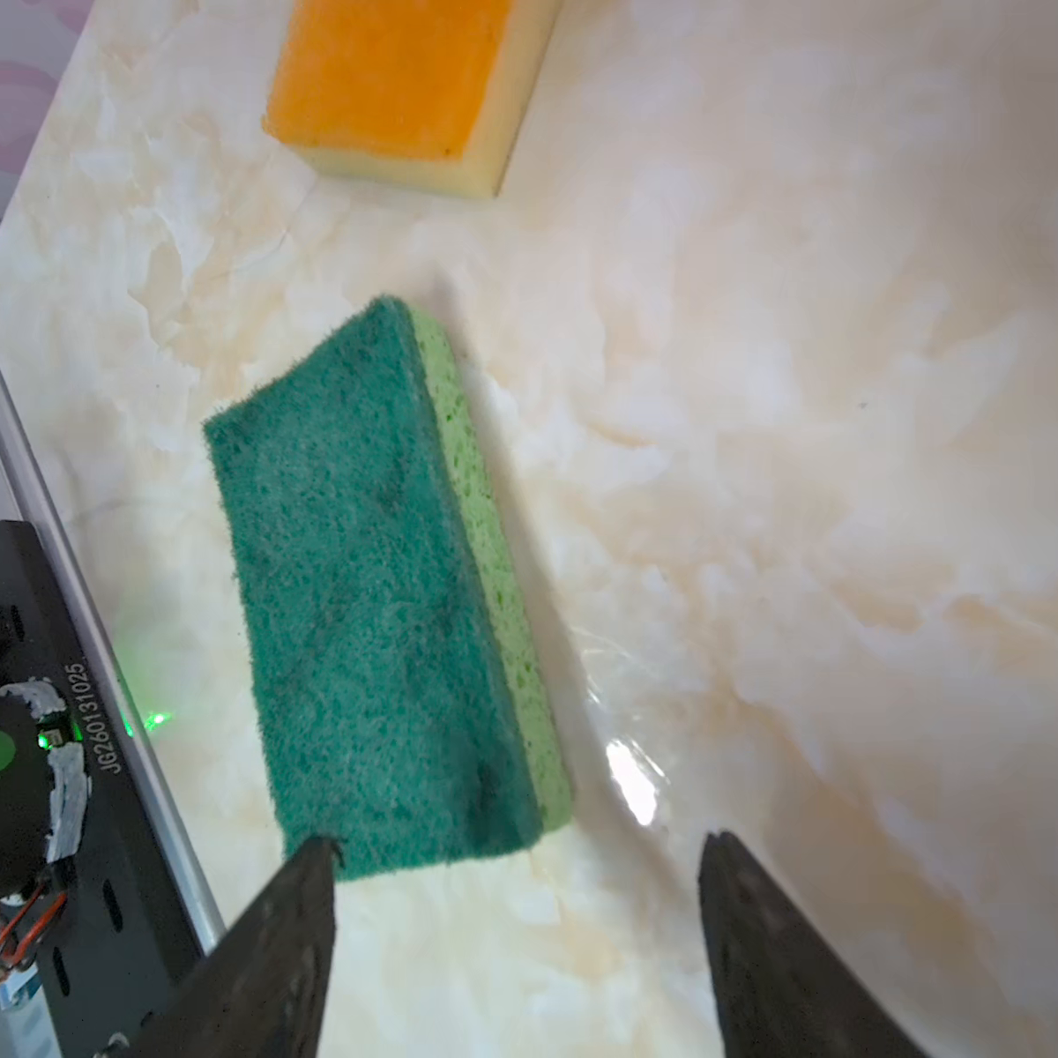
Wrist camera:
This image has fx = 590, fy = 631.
[INFO] real length of the green sponge @ (410, 747): 115 millimetres
[INFO] depth at the green sponge @ (410, 747): 128 millimetres
